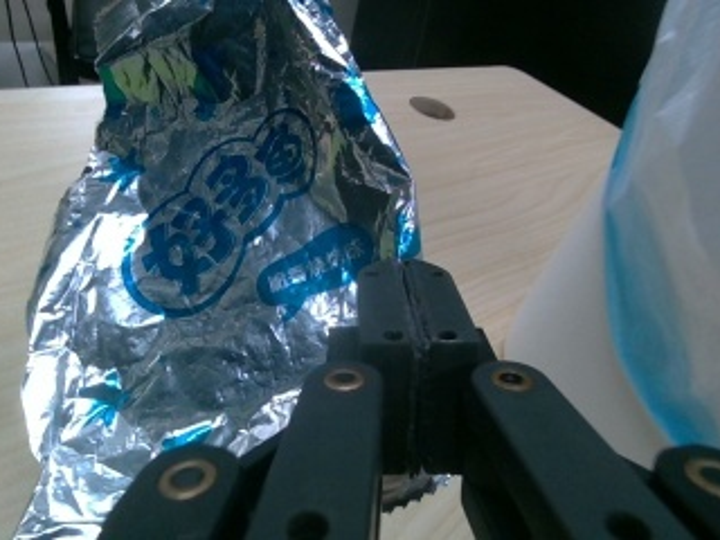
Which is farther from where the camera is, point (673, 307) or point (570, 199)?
point (570, 199)

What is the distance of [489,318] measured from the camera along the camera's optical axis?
0.946 ft

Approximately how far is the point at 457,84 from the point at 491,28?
1.052 metres

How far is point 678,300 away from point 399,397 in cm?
12.6

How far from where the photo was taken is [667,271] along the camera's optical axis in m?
0.160

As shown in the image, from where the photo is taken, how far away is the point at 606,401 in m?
0.199

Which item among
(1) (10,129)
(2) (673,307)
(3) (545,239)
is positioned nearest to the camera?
(2) (673,307)

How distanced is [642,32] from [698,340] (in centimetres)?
128.5

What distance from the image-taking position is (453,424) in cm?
8.1

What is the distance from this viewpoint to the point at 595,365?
7.87 inches

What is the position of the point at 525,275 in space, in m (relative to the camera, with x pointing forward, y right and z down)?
(0.328, 0.110, 0.004)

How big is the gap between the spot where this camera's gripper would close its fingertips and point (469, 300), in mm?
191

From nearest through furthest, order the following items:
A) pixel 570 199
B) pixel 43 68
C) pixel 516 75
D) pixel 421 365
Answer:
pixel 421 365, pixel 570 199, pixel 516 75, pixel 43 68

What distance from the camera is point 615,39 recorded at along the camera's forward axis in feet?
3.957

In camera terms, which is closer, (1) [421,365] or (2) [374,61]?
(1) [421,365]

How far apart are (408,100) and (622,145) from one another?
1.131 ft

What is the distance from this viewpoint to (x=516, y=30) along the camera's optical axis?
139.9 centimetres

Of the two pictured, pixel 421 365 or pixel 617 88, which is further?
pixel 617 88

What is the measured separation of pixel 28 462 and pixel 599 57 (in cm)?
144.0

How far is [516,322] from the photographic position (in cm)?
26.3

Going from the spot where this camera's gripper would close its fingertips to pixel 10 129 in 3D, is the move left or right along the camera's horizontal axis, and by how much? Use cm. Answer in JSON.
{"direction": "left", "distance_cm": 22.8}

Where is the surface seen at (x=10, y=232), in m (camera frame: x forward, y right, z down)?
(0.242, -0.176, -0.019)

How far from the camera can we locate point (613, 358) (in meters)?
0.190

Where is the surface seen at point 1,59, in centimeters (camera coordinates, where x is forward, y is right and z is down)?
(146.0, -109.3, -64.1)

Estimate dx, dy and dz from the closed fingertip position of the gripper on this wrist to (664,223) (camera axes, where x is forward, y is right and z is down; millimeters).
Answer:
(41, 88, -22)

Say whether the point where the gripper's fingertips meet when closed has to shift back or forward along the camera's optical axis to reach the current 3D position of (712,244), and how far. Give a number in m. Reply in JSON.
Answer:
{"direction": "forward", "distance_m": 0.030}

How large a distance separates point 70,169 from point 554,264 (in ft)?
0.911
